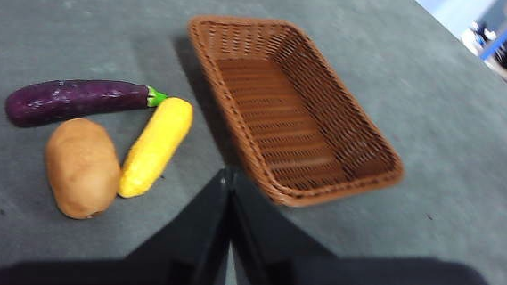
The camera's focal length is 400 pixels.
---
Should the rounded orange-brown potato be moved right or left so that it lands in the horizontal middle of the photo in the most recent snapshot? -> right
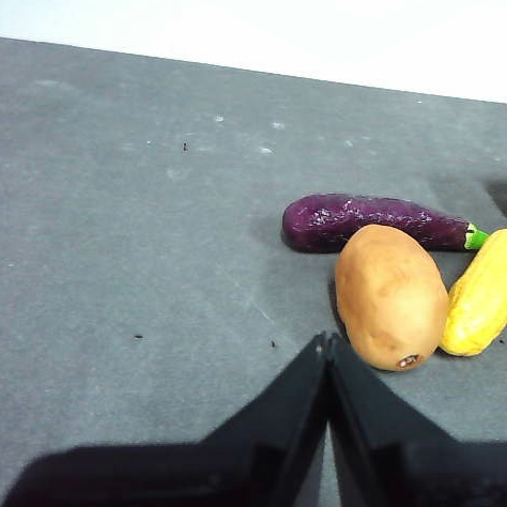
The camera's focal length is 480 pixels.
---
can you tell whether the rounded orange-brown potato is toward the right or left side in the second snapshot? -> right
